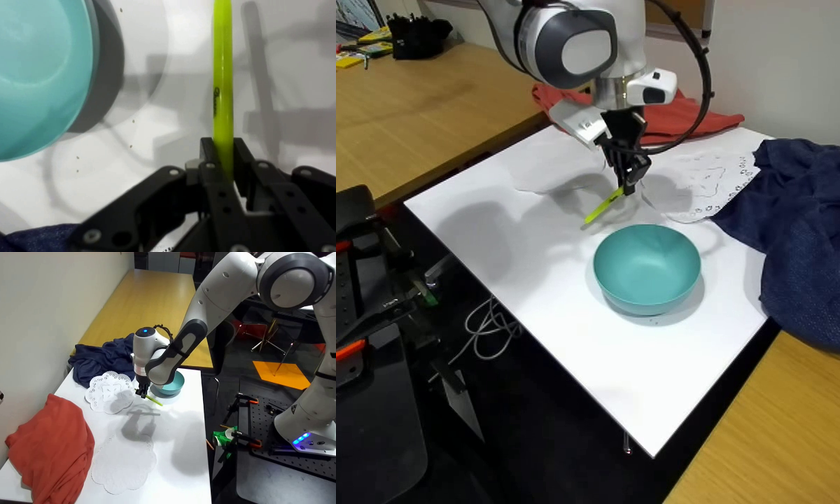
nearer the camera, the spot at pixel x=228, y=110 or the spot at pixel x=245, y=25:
the spot at pixel x=228, y=110
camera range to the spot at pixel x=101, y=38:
21.4 centimeters
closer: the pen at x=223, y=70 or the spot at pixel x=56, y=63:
the pen at x=223, y=70
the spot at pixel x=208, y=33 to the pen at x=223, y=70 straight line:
7.0 centimeters
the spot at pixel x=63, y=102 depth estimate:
20.6 centimeters
